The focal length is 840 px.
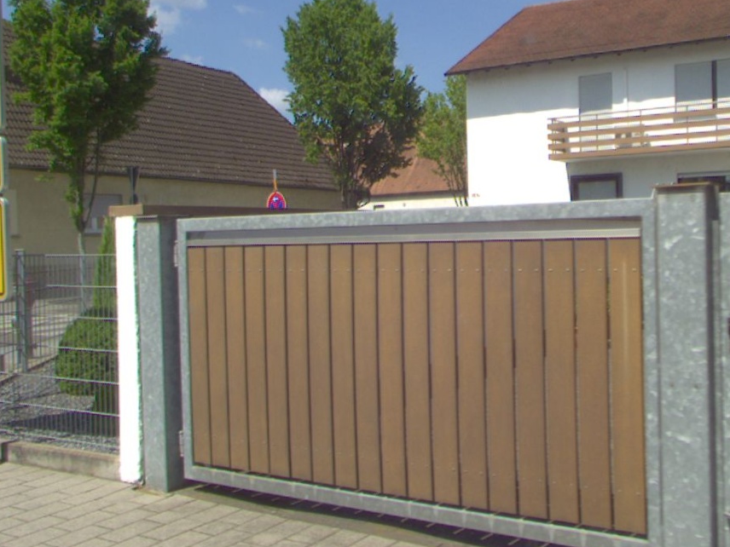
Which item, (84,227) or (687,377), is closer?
(687,377)

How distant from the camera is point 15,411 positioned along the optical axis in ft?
24.8

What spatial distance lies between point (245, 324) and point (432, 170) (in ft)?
157

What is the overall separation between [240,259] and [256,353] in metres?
0.53

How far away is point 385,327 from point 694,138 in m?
18.0

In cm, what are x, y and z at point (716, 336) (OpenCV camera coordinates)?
(143, 25, 329)

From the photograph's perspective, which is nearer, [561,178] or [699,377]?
[699,377]

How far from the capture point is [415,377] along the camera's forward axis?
4180mm

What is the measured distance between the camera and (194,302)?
5137 millimetres

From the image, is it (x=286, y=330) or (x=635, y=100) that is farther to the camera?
(x=635, y=100)

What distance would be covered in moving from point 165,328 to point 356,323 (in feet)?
4.55

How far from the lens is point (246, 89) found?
38.2m

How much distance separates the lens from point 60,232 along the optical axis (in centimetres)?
2694

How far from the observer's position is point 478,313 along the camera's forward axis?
3955mm

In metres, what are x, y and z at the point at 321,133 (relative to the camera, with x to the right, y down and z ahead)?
(-1.71, -5.56, 34.62)

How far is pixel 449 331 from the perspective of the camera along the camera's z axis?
4052mm

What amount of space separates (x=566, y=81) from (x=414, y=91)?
1114cm

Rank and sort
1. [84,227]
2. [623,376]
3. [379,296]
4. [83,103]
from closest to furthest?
[623,376] < [379,296] < [83,103] < [84,227]

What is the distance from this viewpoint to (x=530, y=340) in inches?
150

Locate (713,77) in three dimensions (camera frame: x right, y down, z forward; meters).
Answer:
(9.05, -4.92, 20.90)

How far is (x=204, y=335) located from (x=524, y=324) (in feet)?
6.76

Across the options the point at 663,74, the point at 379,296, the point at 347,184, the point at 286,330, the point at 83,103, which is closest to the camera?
the point at 379,296

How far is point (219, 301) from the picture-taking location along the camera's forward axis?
16.4 feet
